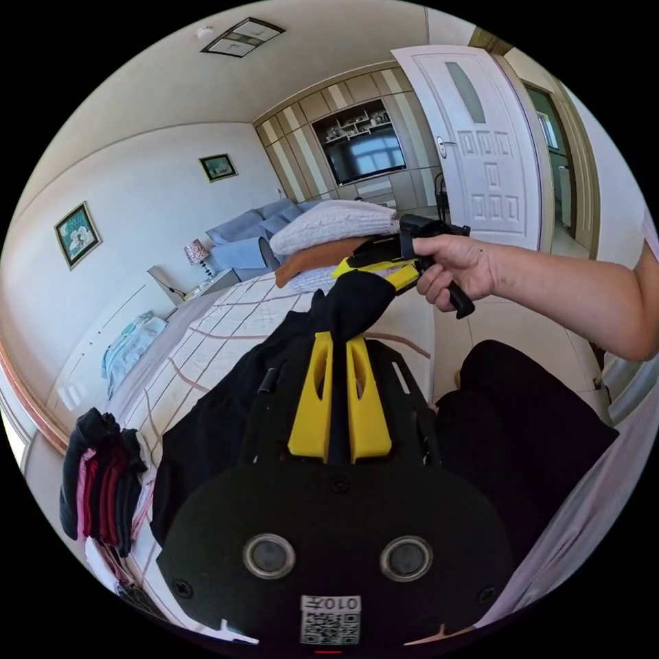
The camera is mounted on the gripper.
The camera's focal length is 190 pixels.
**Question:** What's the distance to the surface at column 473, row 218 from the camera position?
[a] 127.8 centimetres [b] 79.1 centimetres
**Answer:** [a]

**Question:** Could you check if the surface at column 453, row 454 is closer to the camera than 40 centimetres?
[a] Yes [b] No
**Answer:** [a]

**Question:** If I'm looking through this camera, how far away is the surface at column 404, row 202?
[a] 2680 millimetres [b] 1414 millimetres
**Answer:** [a]

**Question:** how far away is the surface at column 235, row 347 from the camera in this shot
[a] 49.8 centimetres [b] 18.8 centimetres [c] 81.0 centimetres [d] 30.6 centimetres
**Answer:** [a]

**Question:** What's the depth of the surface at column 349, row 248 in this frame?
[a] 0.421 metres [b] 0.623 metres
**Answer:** [a]

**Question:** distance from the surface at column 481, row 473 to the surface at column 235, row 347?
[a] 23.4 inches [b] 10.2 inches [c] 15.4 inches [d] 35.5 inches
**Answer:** [a]

